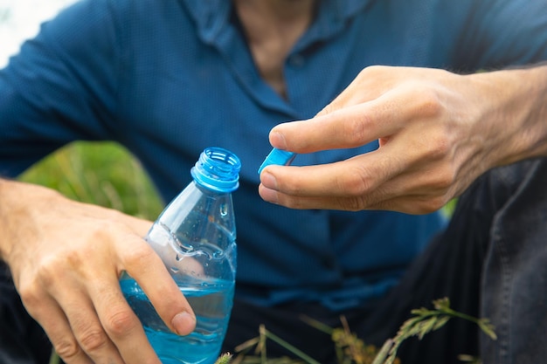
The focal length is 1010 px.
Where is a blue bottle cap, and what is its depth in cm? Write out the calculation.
Position in the image: (277, 158)
Opposite edges: (260, 165), (295, 153)
Size in pixels = sqrt((295 - 260)^2 + (165 - 153)^2) = 37 px
True size: about 2.2 cm
Distance = focal length * true size / size in pixels = 1010 * 2.2 / 37 = 60.1 cm
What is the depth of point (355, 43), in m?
0.915
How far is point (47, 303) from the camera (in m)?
0.664
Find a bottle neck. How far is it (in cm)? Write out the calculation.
Position in the image: (217, 170)
Opposite edges: (194, 166), (238, 175)
Size in pixels = sqrt((238 - 194)^2 + (175 - 166)^2) = 45 px
True size: about 2.8 cm
Distance = focal length * true size / size in pixels = 1010 * 2.8 / 45 = 62.8 cm
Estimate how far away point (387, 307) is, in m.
0.853
